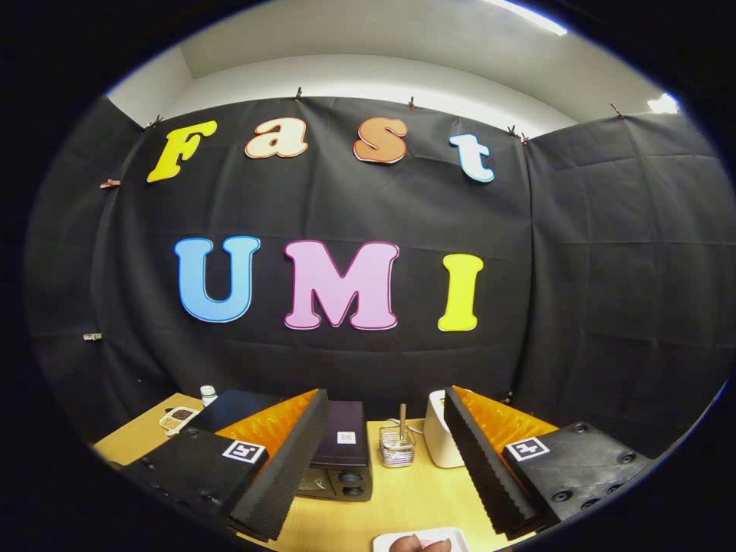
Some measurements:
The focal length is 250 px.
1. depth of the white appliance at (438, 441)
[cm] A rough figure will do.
43 centimeters
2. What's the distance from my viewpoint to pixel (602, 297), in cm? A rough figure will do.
59 centimeters
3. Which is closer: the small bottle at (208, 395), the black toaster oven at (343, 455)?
the black toaster oven
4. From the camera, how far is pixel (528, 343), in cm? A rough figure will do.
87 centimeters
